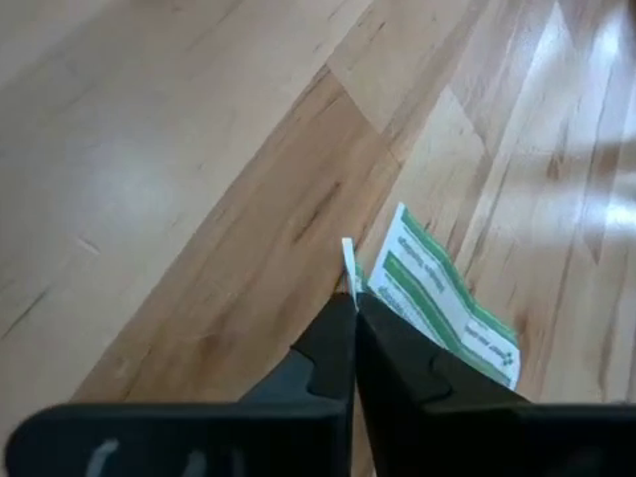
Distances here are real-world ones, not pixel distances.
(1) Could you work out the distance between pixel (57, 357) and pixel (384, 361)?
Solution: Just about 2.1 inches.
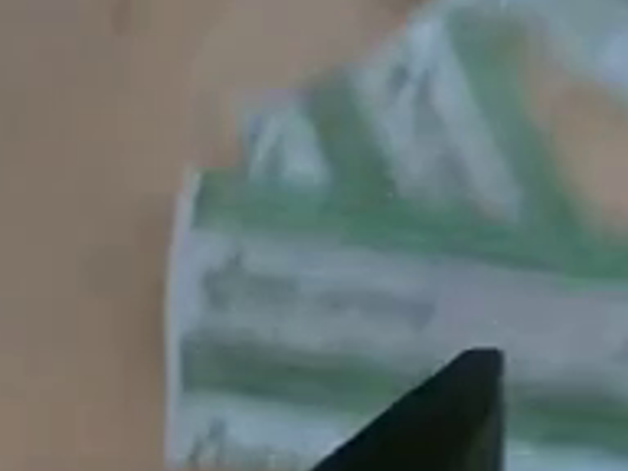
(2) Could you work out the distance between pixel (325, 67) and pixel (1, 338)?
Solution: Just about 2.0 inches.
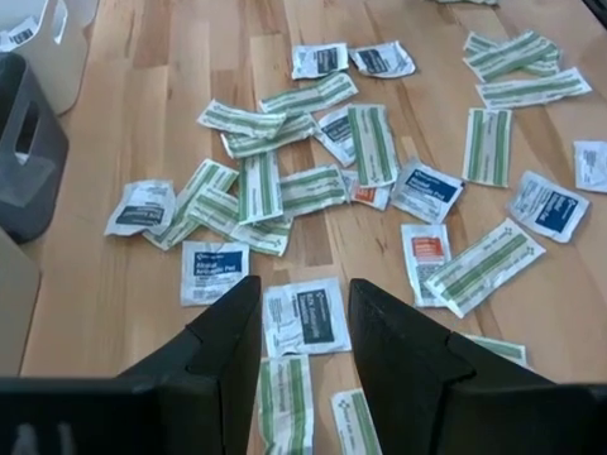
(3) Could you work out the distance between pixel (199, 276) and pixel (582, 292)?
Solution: Just about 10.4 inches.
